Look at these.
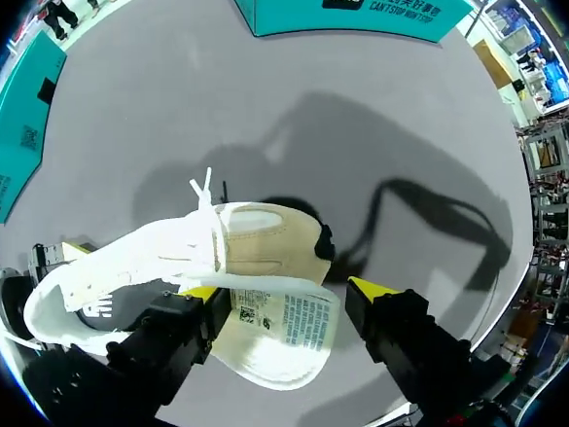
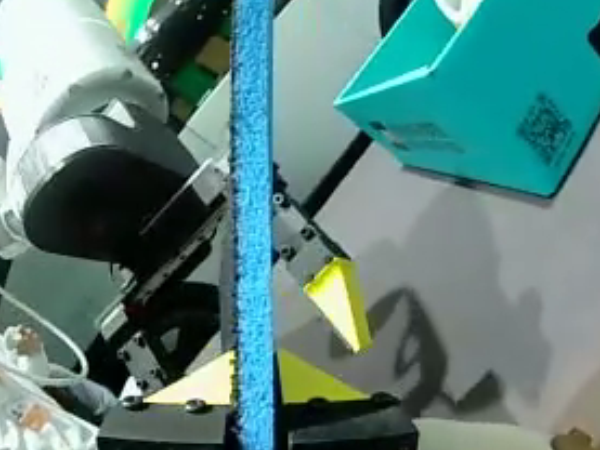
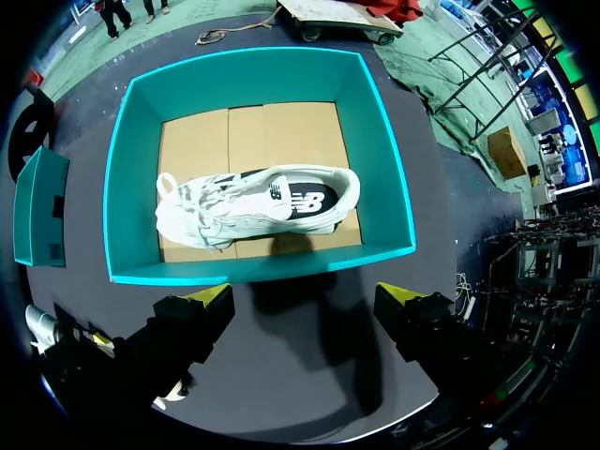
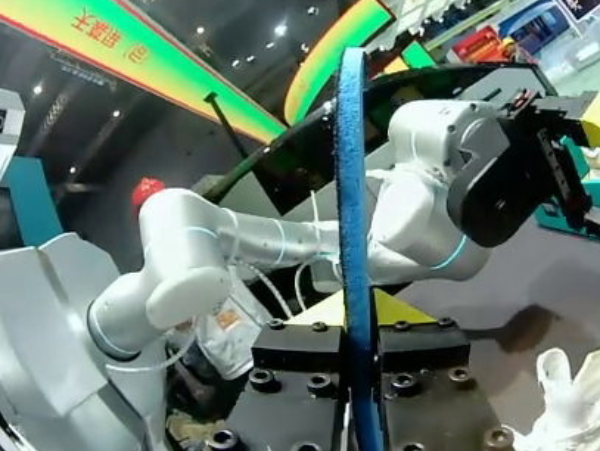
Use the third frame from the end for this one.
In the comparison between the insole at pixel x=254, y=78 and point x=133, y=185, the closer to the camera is the insole at pixel x=254, y=78.
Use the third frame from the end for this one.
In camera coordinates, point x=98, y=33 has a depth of 26.9 cm.
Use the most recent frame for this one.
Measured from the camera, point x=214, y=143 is 658.8 cm away.
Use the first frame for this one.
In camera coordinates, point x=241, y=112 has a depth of 17.9 cm.
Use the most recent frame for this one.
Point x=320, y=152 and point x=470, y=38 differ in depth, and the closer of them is point x=320, y=152.
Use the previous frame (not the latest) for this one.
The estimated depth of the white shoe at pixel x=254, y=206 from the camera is 22.6 cm.
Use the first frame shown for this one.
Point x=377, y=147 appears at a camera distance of 19.2 cm.
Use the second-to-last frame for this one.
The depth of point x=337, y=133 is 35.0 cm.
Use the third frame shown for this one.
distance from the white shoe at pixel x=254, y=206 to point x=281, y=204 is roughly 3.2 cm
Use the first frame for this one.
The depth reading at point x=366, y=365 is 18.8 cm.
